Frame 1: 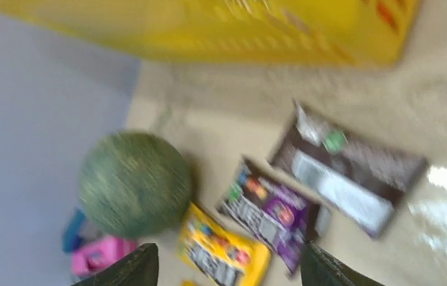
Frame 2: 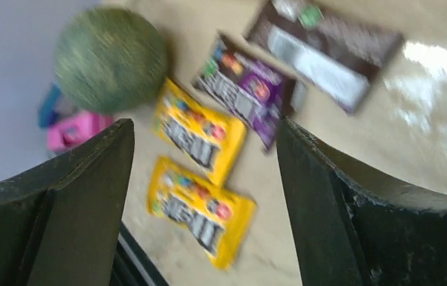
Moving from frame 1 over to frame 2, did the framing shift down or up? Down
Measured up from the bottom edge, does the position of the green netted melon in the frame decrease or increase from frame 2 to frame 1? Decrease
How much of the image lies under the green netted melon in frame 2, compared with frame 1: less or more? More
